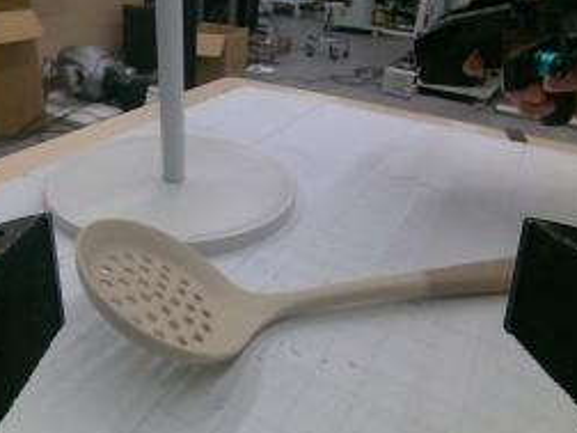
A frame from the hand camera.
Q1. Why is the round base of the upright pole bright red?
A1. It isn't red; it's white.

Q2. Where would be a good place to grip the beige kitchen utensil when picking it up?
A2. By its long, slim handle.

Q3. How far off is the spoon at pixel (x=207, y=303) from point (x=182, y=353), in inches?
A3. About 2.5 inches

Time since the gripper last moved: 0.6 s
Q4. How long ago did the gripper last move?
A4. 0.6 s

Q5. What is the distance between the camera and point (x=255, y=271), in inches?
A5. About 13.1 inches

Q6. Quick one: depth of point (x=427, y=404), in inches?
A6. About 9.8 inches

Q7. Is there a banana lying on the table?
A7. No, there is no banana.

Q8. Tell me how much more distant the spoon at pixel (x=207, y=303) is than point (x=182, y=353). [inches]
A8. About 2.5 inches

